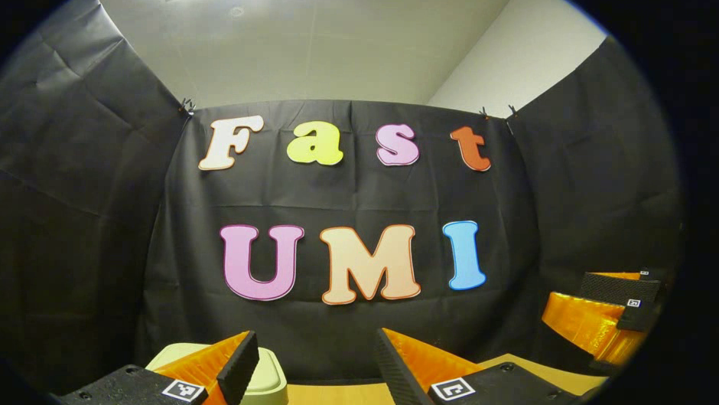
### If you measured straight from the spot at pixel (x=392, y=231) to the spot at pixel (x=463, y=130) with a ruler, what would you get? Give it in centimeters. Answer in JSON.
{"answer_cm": 68.2}

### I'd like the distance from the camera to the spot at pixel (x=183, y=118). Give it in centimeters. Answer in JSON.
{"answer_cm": 89.8}

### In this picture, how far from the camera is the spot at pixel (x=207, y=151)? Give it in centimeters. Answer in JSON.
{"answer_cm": 87.6}

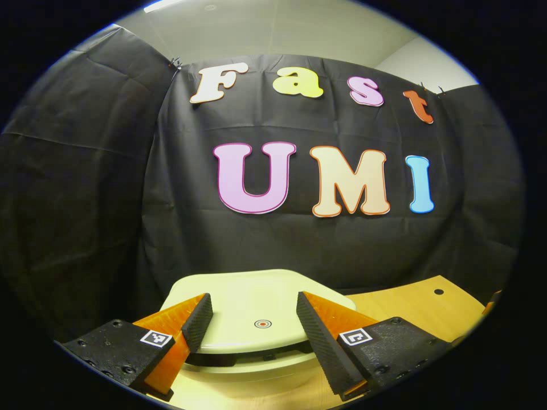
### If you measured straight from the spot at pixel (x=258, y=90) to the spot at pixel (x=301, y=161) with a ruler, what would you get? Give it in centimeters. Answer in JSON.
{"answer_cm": 42.0}

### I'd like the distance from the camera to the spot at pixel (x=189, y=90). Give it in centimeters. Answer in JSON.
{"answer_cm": 64.1}

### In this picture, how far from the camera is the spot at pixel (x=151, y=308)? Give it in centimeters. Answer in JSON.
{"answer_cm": 61.4}

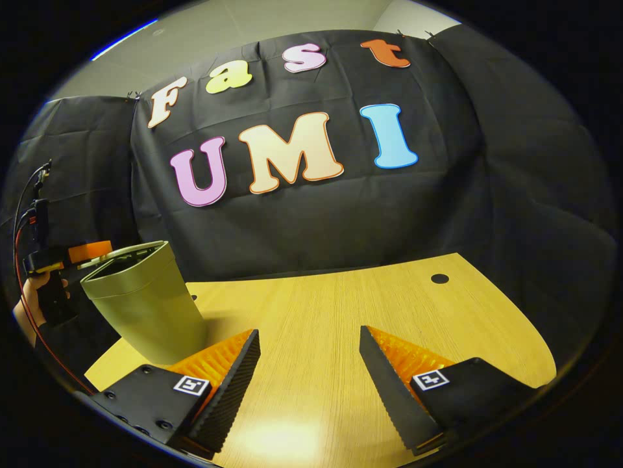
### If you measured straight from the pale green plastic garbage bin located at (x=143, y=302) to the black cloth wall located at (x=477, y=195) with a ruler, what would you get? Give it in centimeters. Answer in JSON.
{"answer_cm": 108.7}

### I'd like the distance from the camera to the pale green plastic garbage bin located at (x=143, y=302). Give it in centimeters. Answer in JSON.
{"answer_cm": 26.5}

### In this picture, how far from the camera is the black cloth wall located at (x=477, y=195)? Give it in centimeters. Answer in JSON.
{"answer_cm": 66.1}

